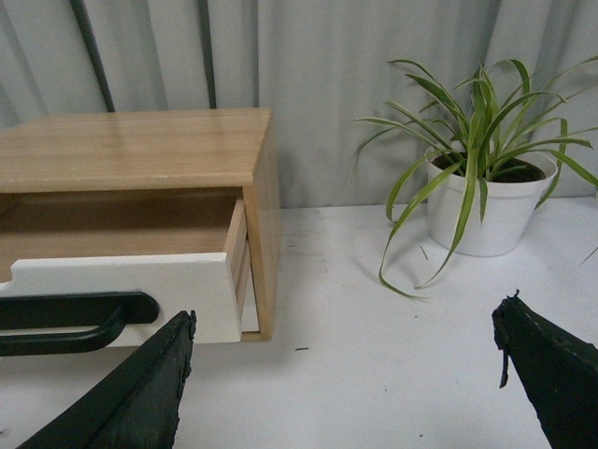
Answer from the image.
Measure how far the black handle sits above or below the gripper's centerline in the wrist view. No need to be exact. 11 cm down
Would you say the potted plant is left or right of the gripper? right
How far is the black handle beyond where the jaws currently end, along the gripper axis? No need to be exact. ~11 cm
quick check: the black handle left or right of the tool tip left
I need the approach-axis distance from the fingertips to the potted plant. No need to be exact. ~35 cm
